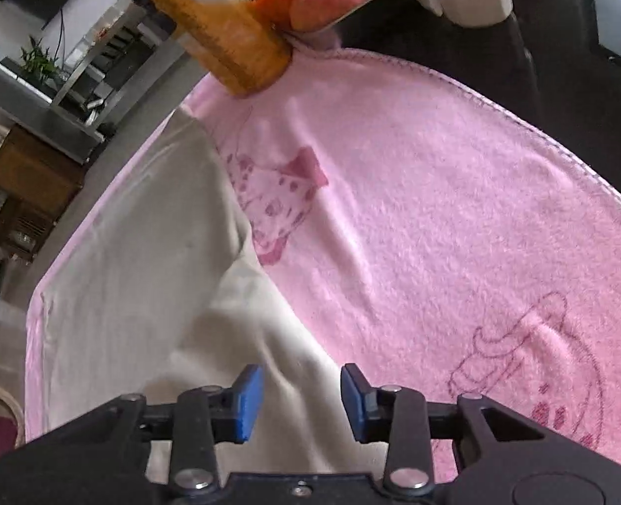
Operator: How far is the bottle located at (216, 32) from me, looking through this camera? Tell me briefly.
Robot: Around 0.314 meters.
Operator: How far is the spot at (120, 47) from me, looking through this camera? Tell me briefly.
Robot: Around 1.757 meters.
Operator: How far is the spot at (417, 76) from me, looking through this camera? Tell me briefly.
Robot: Around 0.266 meters.
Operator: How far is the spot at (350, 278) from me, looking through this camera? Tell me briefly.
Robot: Around 0.220 meters.
